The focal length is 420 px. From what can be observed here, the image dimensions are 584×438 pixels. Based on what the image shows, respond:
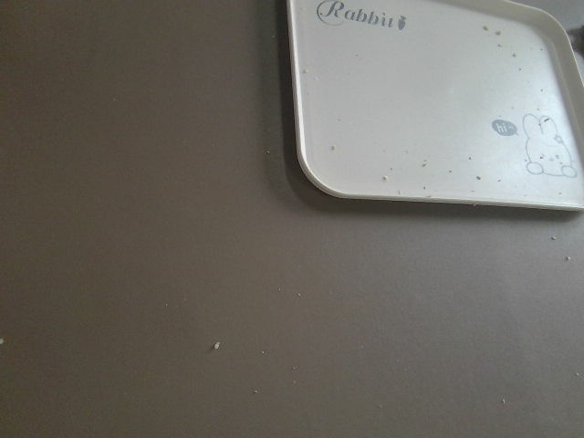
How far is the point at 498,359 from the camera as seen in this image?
1.012 feet

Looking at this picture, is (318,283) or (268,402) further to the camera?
(318,283)

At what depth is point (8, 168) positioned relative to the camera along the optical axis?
0.806 ft

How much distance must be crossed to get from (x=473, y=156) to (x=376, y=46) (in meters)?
0.125

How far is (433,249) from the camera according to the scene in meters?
0.320

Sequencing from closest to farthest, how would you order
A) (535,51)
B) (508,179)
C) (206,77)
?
(206,77) < (508,179) < (535,51)

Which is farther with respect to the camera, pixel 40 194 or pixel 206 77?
pixel 206 77

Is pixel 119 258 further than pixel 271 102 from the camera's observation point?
No

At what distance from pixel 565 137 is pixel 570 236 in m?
0.103

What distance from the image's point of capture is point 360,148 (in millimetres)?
326

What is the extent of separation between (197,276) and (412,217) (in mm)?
166

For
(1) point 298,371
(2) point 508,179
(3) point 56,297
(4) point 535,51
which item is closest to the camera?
(3) point 56,297

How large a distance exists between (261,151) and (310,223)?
0.061 meters

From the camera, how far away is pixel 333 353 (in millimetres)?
272

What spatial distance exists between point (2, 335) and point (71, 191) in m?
0.086

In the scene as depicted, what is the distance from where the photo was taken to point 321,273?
286mm

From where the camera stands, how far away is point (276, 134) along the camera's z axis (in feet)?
1.012

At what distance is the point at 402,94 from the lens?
0.357m

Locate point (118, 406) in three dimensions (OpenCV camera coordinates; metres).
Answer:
(-0.093, 0.099, 0.227)

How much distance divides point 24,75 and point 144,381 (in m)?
0.202

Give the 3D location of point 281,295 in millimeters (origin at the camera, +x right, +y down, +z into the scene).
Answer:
(-7, 47, 273)

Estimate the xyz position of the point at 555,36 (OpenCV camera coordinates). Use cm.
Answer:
(27.7, -19.5, 44.5)

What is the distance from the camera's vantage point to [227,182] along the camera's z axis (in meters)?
0.285
